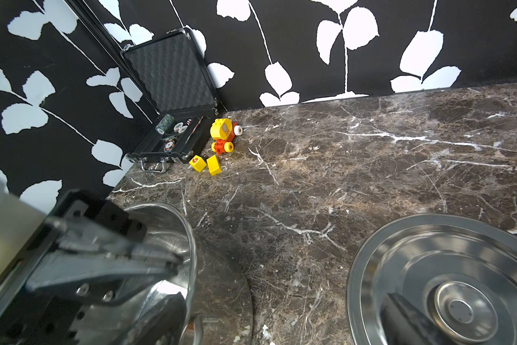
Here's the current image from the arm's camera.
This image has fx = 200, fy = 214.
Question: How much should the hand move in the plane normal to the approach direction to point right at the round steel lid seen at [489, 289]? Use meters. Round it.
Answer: right by 0.25, down by 0.12

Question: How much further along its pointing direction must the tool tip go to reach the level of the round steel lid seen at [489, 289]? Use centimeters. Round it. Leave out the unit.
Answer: 10

